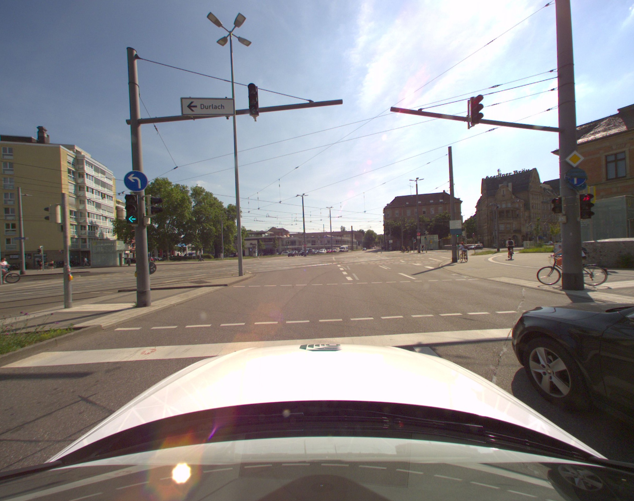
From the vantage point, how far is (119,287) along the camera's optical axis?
1238 cm

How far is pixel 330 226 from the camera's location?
3044 inches

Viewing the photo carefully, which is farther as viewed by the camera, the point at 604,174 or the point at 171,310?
the point at 604,174

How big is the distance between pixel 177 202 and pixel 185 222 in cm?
681

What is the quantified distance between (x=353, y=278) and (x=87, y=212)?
6411 centimetres

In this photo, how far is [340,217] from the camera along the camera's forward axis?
32.0 metres

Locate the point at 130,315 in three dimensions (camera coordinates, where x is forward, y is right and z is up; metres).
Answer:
(6.07, -4.52, -1.56)

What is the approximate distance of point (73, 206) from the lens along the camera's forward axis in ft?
166

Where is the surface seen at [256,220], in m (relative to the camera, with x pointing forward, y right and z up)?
(30.14, -7.27, 3.60)

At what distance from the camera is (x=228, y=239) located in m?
73.1

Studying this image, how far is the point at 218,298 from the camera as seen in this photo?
8262 mm

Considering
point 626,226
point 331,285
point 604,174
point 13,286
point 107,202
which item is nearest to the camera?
point 331,285

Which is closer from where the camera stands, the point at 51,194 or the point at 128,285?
the point at 128,285

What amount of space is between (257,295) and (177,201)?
182 ft

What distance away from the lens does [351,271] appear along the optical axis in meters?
17.0

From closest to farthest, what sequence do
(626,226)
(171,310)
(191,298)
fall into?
(171,310)
(191,298)
(626,226)

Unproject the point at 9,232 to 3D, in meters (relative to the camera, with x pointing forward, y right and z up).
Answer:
(44.99, -55.48, 3.26)

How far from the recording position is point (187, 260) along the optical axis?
175 ft

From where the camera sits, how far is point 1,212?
1753 inches

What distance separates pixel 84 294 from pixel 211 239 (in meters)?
58.6

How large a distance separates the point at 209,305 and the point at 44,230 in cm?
6162

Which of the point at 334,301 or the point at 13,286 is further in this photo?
the point at 13,286

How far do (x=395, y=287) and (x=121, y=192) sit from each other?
1678cm
